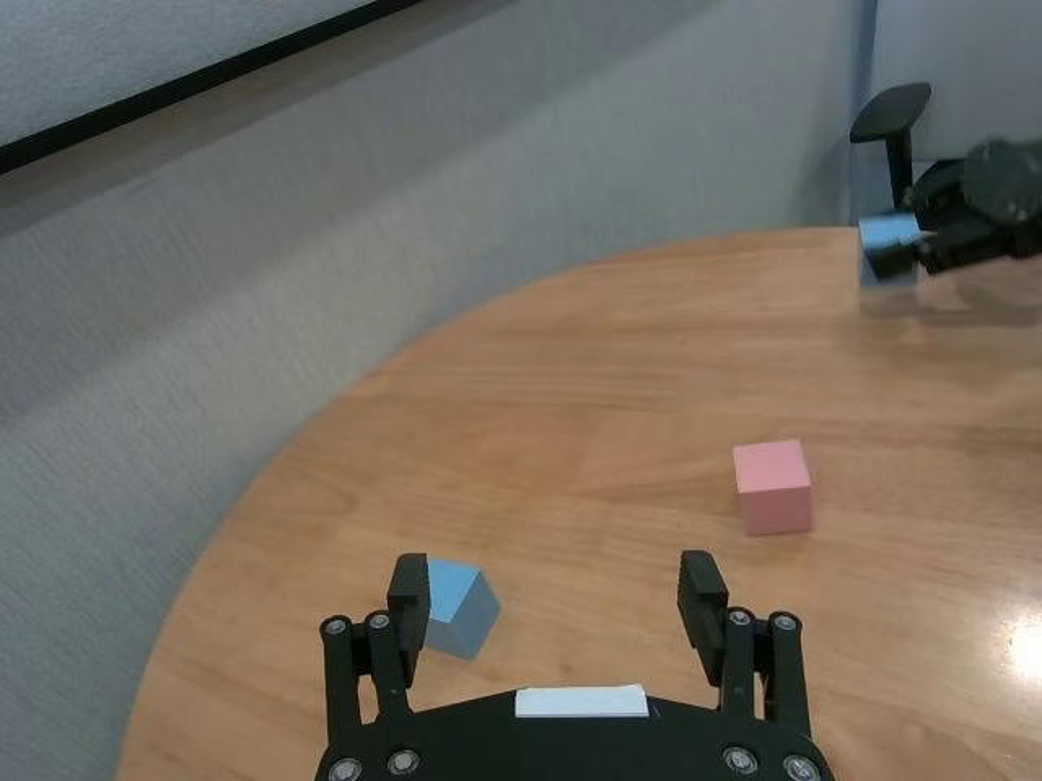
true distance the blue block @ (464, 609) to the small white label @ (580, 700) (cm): 17.8
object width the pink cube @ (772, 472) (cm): 2.9
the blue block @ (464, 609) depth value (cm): 28.4
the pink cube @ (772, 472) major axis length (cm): 4.1
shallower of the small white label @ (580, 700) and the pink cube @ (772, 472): small white label
